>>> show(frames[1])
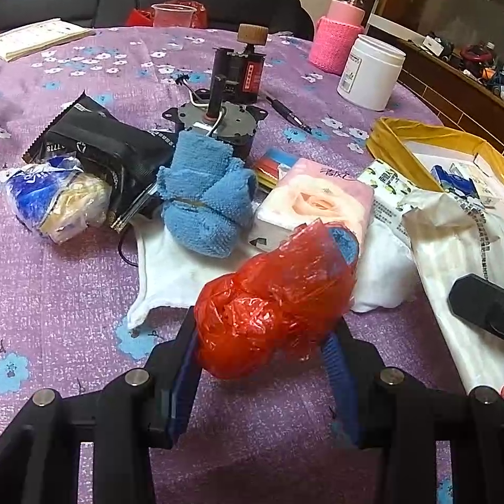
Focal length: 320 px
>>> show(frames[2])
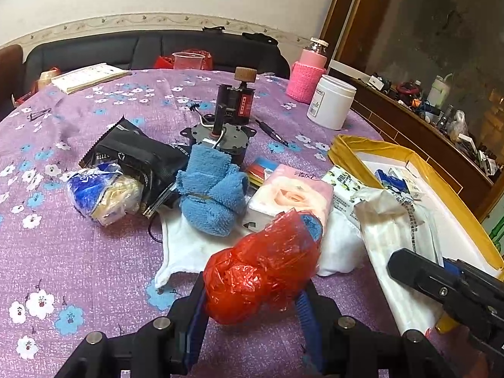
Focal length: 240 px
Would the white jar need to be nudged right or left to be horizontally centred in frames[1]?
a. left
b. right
a. left
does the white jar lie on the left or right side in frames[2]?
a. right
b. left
a. right
